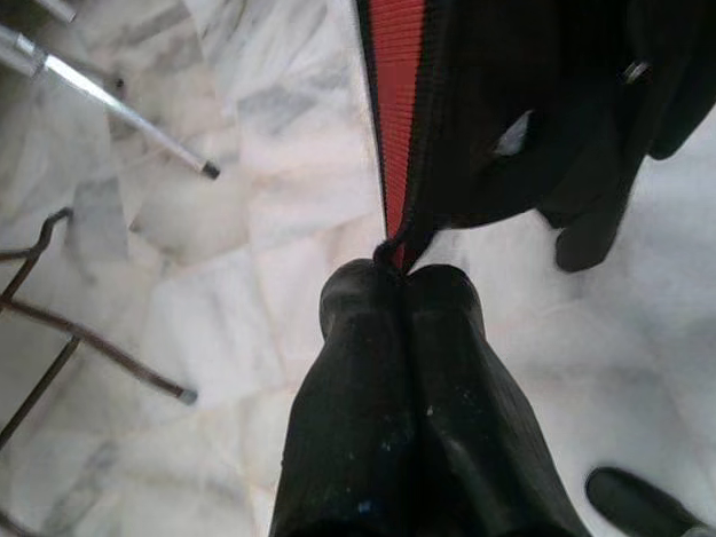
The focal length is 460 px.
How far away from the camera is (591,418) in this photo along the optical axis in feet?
1.935

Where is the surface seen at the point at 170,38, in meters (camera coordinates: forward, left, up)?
(1.076, 0.441, 0.540)

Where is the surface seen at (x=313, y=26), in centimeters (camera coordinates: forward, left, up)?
(91.7, 8.9, 48.2)

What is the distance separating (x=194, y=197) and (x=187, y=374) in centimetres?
35.0

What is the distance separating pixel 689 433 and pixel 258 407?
0.620 metres

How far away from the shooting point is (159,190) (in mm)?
966

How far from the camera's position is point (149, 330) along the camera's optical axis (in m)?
0.893

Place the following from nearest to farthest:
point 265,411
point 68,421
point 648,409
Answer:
point 648,409 → point 265,411 → point 68,421

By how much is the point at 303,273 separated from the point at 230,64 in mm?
507

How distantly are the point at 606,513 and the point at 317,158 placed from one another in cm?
68.9

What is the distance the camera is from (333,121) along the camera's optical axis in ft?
2.797

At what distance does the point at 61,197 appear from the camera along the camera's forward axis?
3.566ft

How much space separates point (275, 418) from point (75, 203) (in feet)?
2.346

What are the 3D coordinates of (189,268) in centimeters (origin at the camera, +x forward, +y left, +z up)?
(89.2, 32.6, -0.1)

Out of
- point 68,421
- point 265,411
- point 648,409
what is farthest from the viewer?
point 68,421

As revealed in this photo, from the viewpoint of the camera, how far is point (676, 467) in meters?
0.542

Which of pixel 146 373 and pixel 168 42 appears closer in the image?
pixel 146 373

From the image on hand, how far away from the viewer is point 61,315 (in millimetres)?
988

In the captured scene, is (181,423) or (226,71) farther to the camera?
(226,71)

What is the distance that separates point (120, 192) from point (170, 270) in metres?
0.250

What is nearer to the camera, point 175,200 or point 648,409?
point 648,409

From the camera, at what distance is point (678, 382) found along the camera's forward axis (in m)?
0.562

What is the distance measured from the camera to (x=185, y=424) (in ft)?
2.733
